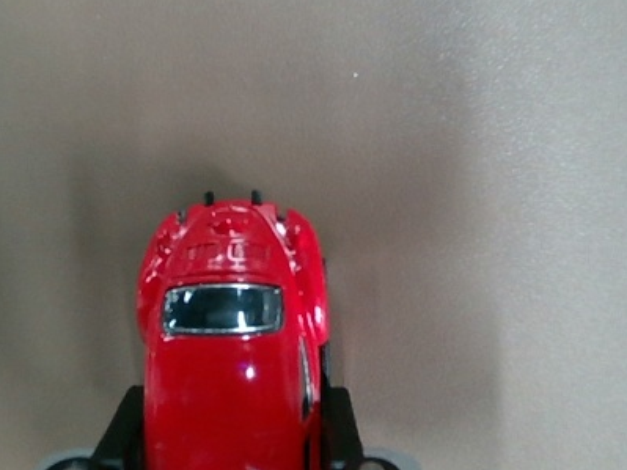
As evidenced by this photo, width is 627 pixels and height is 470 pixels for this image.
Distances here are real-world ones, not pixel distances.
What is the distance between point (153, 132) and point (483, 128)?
83 millimetres

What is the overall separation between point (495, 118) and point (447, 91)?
0.01 m

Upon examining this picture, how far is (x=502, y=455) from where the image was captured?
6.53 inches

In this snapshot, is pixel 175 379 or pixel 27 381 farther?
pixel 27 381

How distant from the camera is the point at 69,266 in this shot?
166 millimetres

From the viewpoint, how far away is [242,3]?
0.479ft

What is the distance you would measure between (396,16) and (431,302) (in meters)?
0.07

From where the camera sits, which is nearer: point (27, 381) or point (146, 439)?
point (146, 439)

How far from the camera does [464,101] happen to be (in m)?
0.15

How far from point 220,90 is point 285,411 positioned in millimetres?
78

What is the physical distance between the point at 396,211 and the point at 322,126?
28mm

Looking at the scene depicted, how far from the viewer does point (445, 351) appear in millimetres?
161

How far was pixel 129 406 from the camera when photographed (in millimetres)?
148

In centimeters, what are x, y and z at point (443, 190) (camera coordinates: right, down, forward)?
(3.2, -1.1, 15.2)

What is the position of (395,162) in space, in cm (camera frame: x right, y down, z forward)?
(2.0, -1.8, 15.2)

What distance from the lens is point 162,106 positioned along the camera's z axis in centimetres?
15.4

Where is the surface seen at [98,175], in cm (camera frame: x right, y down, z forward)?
(-5.8, -1.6, 15.9)

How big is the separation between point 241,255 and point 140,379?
64mm

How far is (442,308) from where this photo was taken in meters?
0.16

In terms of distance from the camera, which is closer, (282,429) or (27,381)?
(282,429)

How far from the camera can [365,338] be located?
0.533ft
